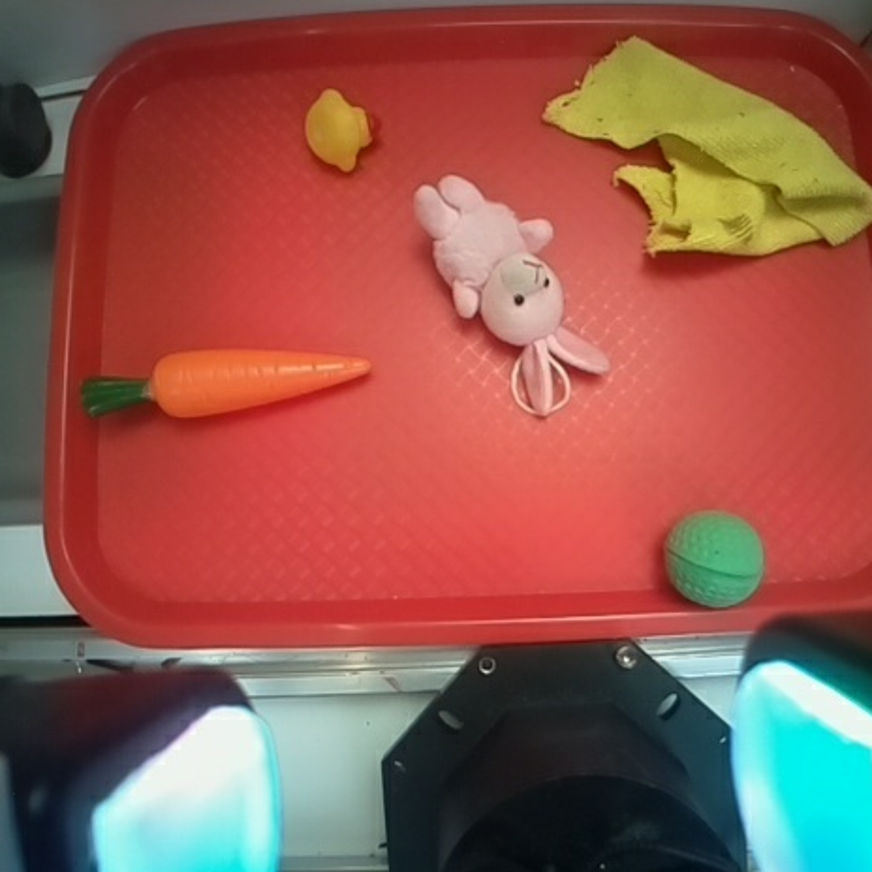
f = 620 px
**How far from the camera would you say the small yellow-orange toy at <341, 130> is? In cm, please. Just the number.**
27.7

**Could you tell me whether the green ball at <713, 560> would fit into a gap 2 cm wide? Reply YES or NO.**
NO

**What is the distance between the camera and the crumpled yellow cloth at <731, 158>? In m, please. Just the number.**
0.281

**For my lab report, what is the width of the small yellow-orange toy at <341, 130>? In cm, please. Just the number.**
3.0

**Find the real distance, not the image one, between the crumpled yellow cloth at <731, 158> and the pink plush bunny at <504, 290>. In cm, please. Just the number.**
12.7

